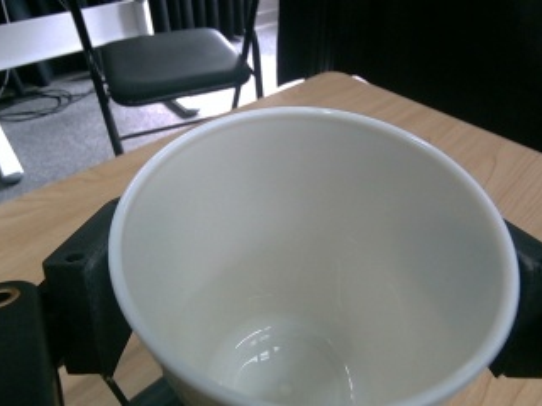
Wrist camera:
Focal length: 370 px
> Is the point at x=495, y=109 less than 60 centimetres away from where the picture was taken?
nope
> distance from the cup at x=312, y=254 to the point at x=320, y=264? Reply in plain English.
The distance of the cup at x=312, y=254 from the point at x=320, y=264 is about 0.4 centimetres.
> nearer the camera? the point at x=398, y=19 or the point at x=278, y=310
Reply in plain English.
Between the point at x=398, y=19 and the point at x=278, y=310, the one more in the foreground is the point at x=278, y=310.
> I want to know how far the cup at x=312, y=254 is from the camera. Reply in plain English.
Measured from the camera, the cup at x=312, y=254 is 11.7 centimetres away.
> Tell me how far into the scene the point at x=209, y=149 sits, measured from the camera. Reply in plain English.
The point at x=209, y=149 lies at roughly 8.9 centimetres from the camera.
